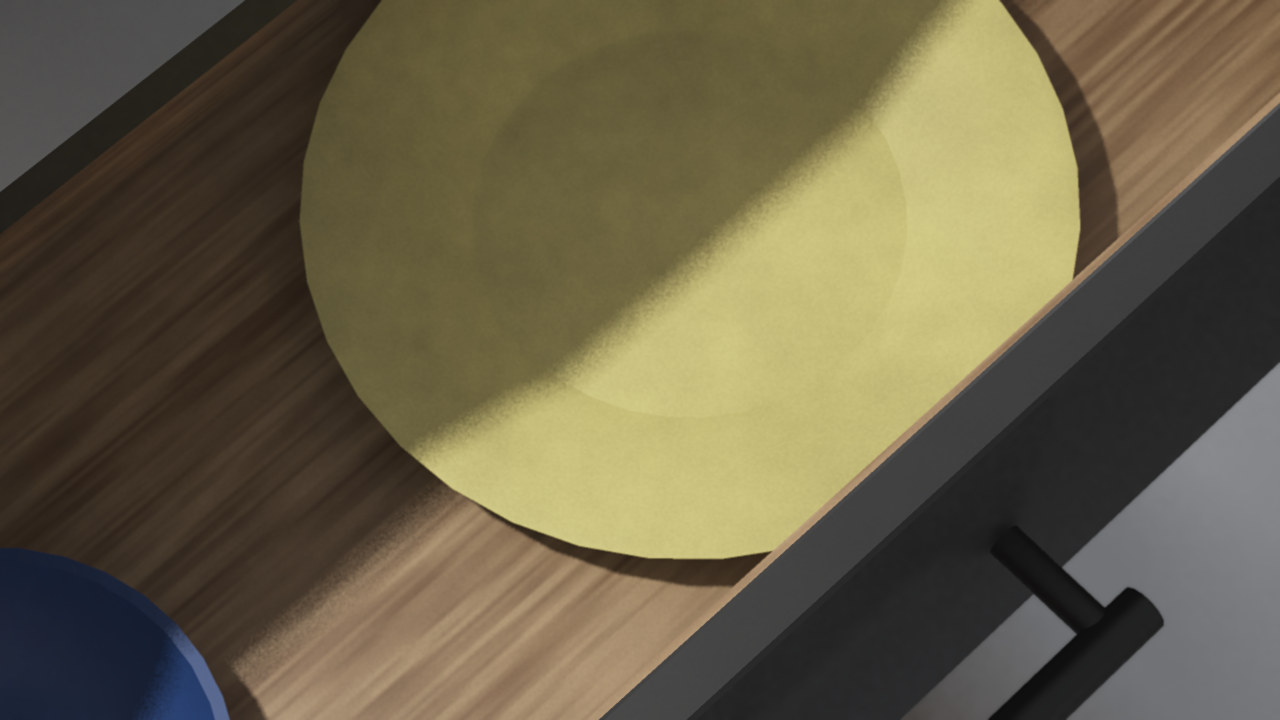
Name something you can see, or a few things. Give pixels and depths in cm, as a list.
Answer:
- plate (678, 246): 72.6 cm

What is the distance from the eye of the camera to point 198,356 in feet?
2.363

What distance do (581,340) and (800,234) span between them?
0.193 feet

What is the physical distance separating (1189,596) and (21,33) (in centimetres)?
56.5

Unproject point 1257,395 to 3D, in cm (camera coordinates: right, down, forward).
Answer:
(21.6, 1.2, 106.6)

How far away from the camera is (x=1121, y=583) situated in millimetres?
1038

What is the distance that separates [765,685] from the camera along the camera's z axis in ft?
1.838

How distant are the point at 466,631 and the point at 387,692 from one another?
23mm

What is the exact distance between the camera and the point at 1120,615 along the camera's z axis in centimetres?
61.2

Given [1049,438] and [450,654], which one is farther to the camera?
[450,654]

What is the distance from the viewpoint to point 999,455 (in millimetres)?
569

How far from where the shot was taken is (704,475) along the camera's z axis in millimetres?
694

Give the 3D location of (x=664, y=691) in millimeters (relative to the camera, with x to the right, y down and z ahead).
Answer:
(4, 59, 541)

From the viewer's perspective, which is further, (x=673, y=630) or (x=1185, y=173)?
(x=1185, y=173)

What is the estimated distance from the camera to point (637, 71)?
29.36 inches

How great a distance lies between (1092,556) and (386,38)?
0.401 meters

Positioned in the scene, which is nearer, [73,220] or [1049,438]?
[1049,438]

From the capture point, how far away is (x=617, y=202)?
73.1cm
